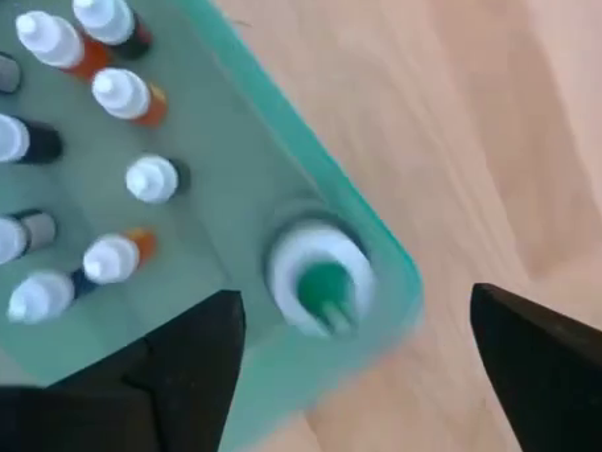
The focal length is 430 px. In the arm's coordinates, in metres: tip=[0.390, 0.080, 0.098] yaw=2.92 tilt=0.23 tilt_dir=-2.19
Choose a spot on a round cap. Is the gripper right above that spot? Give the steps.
Round cap: at (151, 173)
Going straight down, the gripper lands at: (320, 233)
Gap right in the image ≈ -0.071 m
Gap up in the image ≈ 0.030 m
Image right, in the arm's axes = (cos(yaw), sin(yaw)) = (cos(2.92), sin(2.92)) = (-0.976, 0.220)
Image up, in the arm's axes = (-sin(yaw), cos(yaw)) = (-0.220, -0.976)
Move = gap right × image right + gap up × image up = -0.071 × (-0.976, 0.220) + 0.030 × (-0.220, -0.976) = (0.063, -0.045) m
Target = tip + move = (0.390, 0.080) + (0.063, -0.045) = (0.453, 0.035) m
Length of the move = √(0.063² + (-0.045)²) = 0.077 m
Lined up (within 0.02 m)? 0.077 ≥ 0.02, so no
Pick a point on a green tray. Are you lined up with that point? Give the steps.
Green tray: at (235, 132)
Going straight down, the gripper lands at: (320, 233)
Gap right in the image ≈ -0.041 m
Gap up in the image ≈ 0.048 m
Image right, in the arm's axes = (cos(yaw), sin(yaw)) = (cos(2.92), sin(2.92)) = (-0.976, 0.220)
Image up, in the arm's axes = (-sin(yaw), cos(yaw)) = (-0.220, -0.976)
Move = gap right × image right + gap up × image up = -0.041 × (-0.976, 0.220) + 0.048 × (-0.220, -0.976) = (0.029, -0.056) m
Target = tip + move = (0.390, 0.080) + (0.029, -0.056) = (0.419, 0.024) m
Length of the move = √(0.029² + (-0.056)²) = 0.063 m
Lined up (within 0.02 m)? 0.063 ≥ 0.02, so no
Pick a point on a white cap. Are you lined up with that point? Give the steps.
White cap: at (42, 295)
Going straight down, the gripper lands at: (320, 233)
Gap right in the image ≈ -0.114 m
Gap up in the image ≈ -0.017 m
Image right, in the arm's axes = (cos(yaw), sin(yaw)) = (cos(2.92), sin(2.92)) = (-0.976, 0.220)
Image up, in the arm's axes = (-sin(yaw), cos(yaw)) = (-0.220, -0.976)
Move = gap right × image right + gap up × image up = -0.114 × (-0.976, 0.220) + (-0.017) × (-0.220, -0.976) = (0.115, -0.008) m
Target = tip + move = (0.390, 0.080) + (0.115, -0.008) = (0.505, 0.072) m
Length of the move = √(0.115² + (-0.008)²) = 0.115 m
Lined up (within 0.02 m)? 0.115 ≥ 0.02, so no
